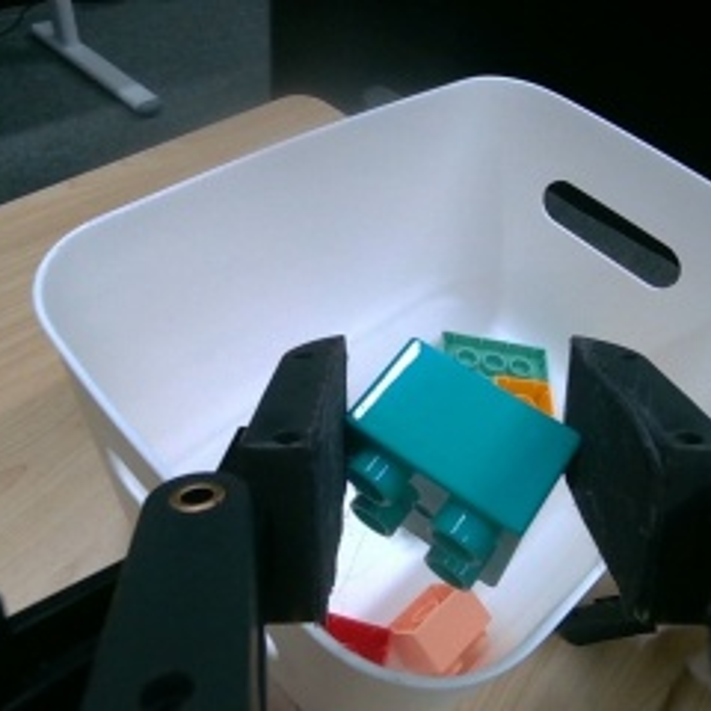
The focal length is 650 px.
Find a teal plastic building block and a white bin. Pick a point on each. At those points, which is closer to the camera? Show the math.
Teal plastic building block: at (457, 460), depth ~ 8.2 cm
White bin: at (374, 232), depth ~ 33.3 cm
Compare the depths: 8.2 < 33.3
Closer: teal plastic building block
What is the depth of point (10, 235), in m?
0.39
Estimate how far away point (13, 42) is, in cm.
173.1
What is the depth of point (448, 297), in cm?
40.6
